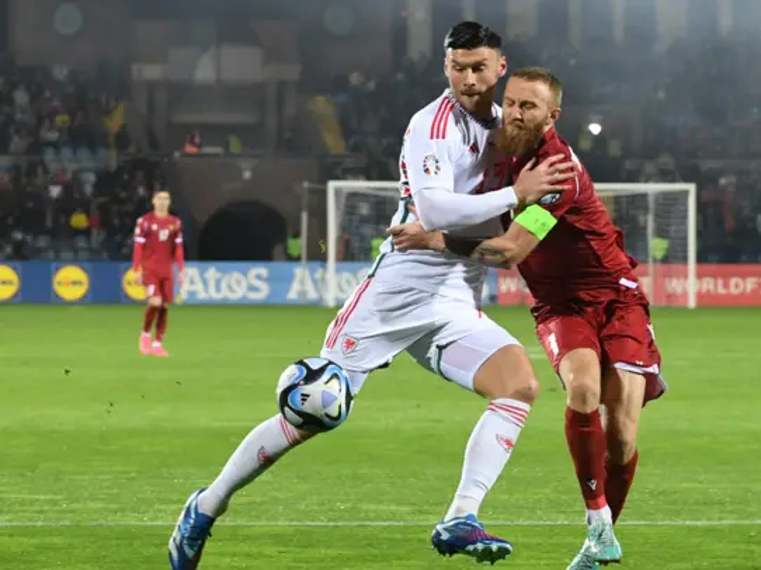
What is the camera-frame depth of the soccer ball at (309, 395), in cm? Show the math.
Opposite edges: (276, 395), (353, 395)
Actual size across the view ≈ 25.5 cm
Apparent size = 353 - 276 = 77 px
Focal length ≈ 3530 px
Depth = focal length · actual size / apparent size = 3530 · 25.5 / 77 = 1169.0 cm
